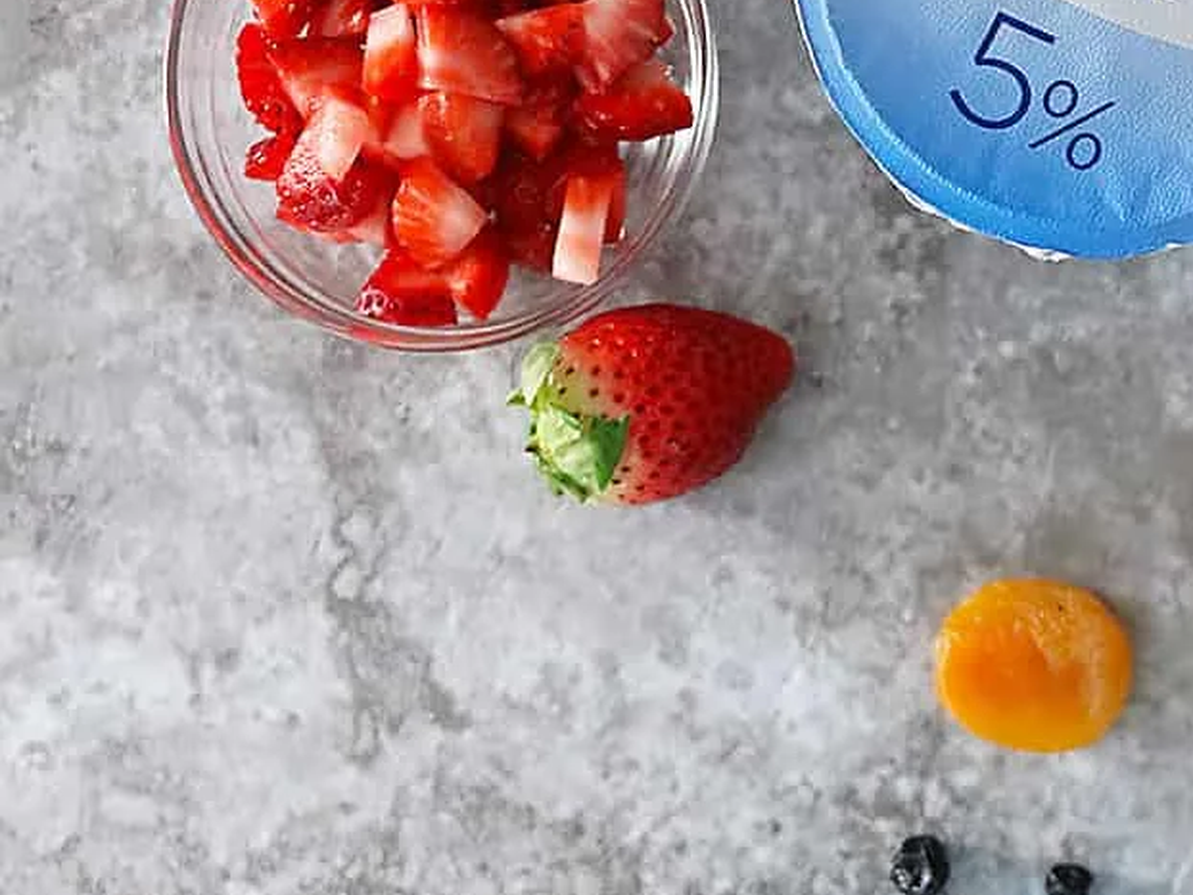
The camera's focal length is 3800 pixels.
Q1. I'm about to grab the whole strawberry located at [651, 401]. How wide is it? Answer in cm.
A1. 3.0 cm.

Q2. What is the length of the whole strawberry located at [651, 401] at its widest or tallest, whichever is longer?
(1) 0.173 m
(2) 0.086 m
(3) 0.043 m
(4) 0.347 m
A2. (3)

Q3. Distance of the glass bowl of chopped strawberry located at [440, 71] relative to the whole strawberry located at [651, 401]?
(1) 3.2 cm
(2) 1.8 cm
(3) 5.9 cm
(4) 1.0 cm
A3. (3)

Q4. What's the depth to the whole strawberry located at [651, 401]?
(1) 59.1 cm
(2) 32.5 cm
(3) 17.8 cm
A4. (1)

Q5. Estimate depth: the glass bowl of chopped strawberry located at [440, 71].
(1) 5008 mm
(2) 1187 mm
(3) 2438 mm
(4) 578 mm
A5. (4)

